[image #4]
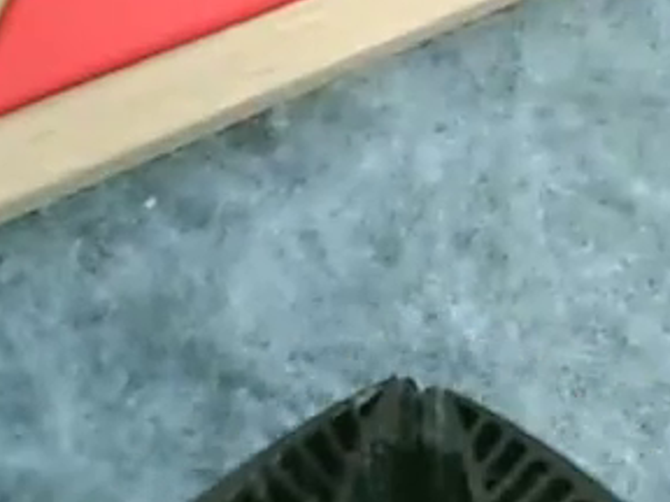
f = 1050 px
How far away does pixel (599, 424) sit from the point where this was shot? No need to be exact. 146 millimetres
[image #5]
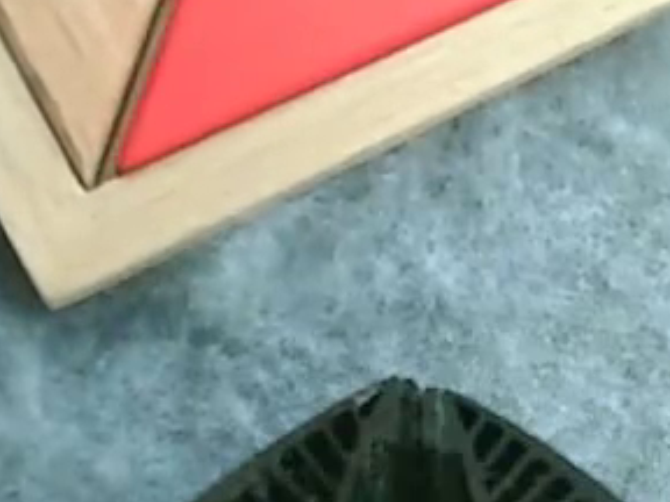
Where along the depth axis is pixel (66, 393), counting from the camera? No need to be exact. 134 millimetres
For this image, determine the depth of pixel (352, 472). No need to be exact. 108 millimetres
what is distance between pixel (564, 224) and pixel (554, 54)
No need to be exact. 24 millimetres
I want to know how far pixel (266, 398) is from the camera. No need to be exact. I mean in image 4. 140 millimetres
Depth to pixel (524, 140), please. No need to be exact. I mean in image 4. 150 millimetres
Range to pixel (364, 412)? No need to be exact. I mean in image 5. 119 millimetres
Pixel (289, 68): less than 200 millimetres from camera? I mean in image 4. yes
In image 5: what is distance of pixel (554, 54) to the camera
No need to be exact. 138 millimetres
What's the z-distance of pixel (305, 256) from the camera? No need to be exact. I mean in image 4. 143 millimetres
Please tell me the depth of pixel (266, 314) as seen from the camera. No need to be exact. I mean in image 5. 139 millimetres
